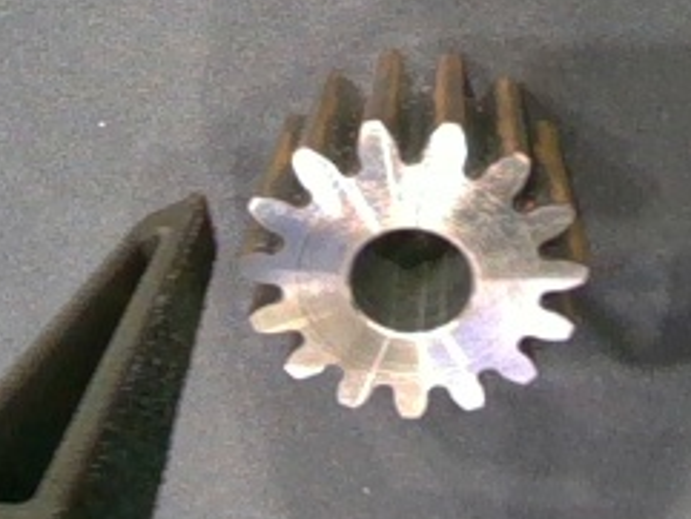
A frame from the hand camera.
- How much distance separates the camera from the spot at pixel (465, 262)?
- 4.5 in.
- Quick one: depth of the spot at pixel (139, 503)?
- 3.8 in.
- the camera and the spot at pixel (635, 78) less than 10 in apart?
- Yep.
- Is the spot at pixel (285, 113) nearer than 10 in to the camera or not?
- Yep.
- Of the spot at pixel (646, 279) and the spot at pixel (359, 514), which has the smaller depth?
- The spot at pixel (646, 279).
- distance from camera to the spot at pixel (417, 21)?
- 4.8 in.
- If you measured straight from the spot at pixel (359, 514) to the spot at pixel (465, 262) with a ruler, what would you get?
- 2.9 in.
